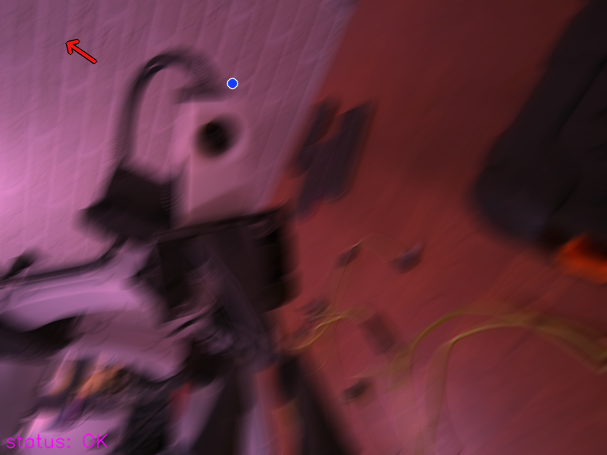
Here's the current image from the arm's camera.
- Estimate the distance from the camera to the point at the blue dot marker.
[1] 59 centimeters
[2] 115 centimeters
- 1
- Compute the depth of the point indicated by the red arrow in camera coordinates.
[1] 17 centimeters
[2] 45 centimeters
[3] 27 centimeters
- 2
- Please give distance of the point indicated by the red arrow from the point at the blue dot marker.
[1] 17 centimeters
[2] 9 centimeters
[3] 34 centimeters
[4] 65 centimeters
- 3
